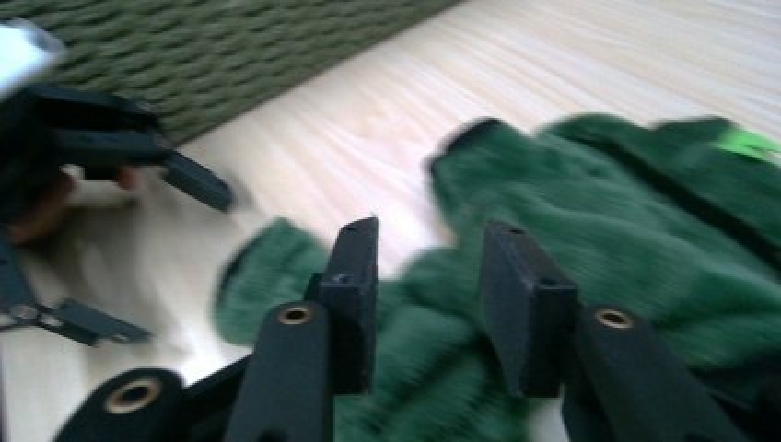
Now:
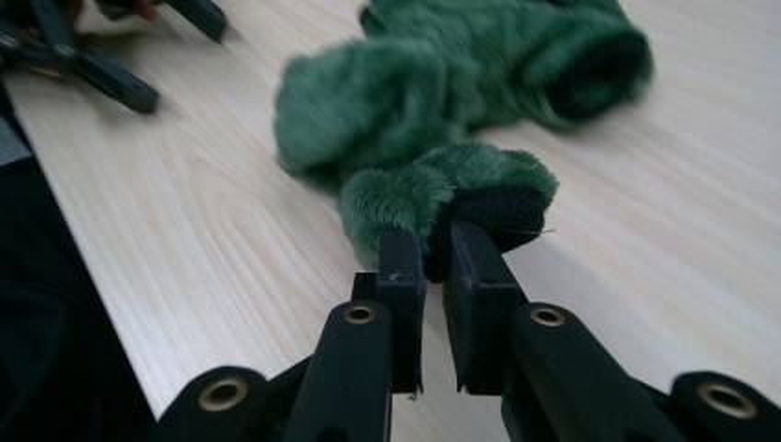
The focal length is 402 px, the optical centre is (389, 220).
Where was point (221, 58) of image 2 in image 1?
[234, 242]
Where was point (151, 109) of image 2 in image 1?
[144, 338]
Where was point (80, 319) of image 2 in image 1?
out of view
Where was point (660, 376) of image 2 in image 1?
out of view
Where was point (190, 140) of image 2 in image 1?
hidden
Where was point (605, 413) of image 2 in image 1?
on the gripper
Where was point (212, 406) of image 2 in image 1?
on the gripper
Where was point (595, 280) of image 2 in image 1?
out of view
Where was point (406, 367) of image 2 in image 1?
on the gripper
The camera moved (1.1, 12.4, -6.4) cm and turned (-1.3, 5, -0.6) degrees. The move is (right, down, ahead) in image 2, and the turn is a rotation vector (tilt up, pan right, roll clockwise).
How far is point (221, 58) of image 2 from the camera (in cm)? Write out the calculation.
Match in image 1: (234, 242)
Lens distortion: small
Without the rotation = (234, 242) rotated by (1.3, -5, 0.6) degrees = (192, 232)
Shift in y = 232 - 58 = 174 px
Pixels from centre = 232 - 220 = 12 px
Depth = (focal length * move down - pixels from centre * move ahead) / shift = (402 * 12.4 - 12 * (-6.4)) / 174 = (4984.8 - (-76.8)) / 174 = 5061.6 / 174 = 29.1 cm
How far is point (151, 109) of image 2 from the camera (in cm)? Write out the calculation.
Match in image 1: (144, 338)
Lens distortion: small
Without the rotation = (144, 338) rotated by (1.3, -5, 0.6) degrees = (94, 332)
Shift in y = 332 - 109 = 223 px
Pixels from centre = 332 - 220 = 112 px
Depth = (focal length * move down - pixels from centre * move ahead) / shift = (402 * 12.4 - 112 * (-6.4)) / 223 = (4984.8 - (-716.8)) / 223 = 5701.6 / 223 = 25.6 cm
